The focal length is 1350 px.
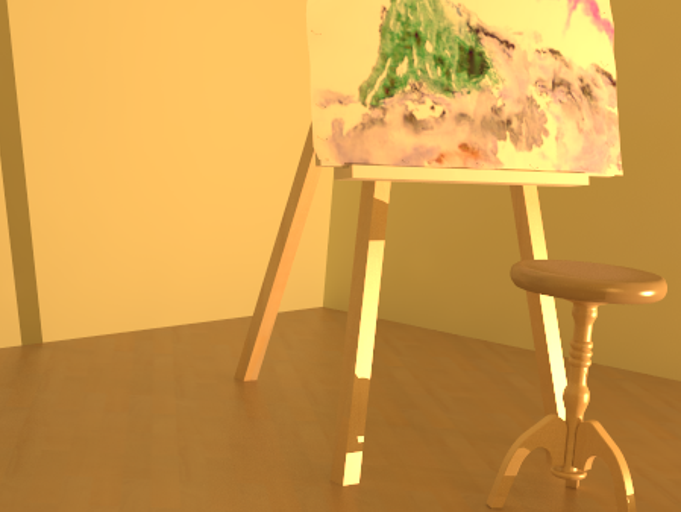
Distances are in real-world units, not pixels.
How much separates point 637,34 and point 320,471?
7.42ft

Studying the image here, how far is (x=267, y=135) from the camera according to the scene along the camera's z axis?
520 centimetres

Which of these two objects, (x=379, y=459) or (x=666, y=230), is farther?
(x=666, y=230)

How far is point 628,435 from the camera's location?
12.7 feet

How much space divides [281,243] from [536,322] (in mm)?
817

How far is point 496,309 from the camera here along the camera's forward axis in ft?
16.8

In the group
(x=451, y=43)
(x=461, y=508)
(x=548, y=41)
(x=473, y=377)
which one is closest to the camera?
(x=461, y=508)

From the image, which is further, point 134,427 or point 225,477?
point 134,427

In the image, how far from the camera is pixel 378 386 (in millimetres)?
4209

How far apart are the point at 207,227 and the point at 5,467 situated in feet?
6.73

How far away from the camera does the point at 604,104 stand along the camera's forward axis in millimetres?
3662

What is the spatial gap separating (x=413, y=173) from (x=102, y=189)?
167 centimetres

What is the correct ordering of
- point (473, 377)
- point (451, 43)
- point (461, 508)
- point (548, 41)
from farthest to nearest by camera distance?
point (473, 377), point (548, 41), point (451, 43), point (461, 508)

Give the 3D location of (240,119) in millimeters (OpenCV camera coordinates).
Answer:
(-378, -516, 5062)

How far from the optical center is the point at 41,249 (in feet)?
14.4

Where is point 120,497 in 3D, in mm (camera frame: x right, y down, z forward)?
(-475, 520, 2906)

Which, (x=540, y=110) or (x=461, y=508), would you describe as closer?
(x=461, y=508)

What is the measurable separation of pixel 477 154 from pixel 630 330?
5.54 ft

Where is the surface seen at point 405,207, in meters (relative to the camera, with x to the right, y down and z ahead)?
(0.26, -0.19, 5.36)

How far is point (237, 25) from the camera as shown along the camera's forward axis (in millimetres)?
4974

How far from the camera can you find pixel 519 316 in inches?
200

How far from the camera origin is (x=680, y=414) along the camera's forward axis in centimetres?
419

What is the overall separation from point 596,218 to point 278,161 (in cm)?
126
